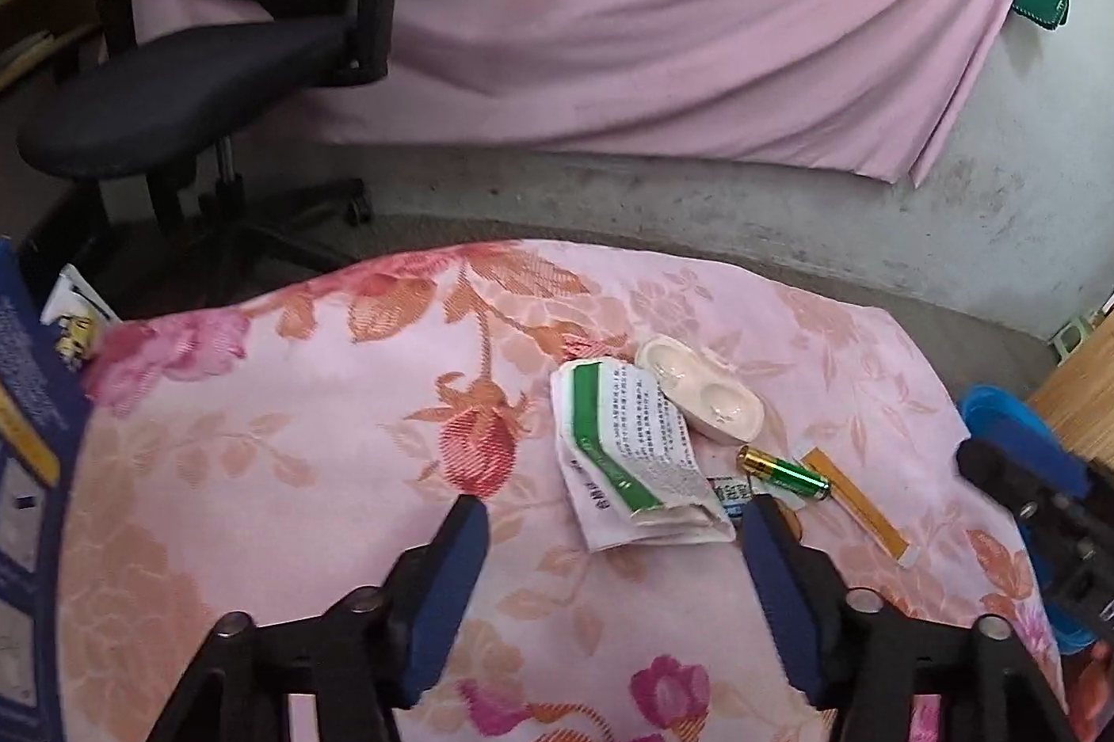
Input: Which way should the green battery at column 784, row 473 slide to get farther from the centre of the photo, right or left?
A. left
B. right
Output: B
Input: Hooking the green battery at column 784, row 473 and towing it leftward across the picture would take it which way, away from the centre or toward the centre?
A. toward the centre
B. away from the centre
Output: A
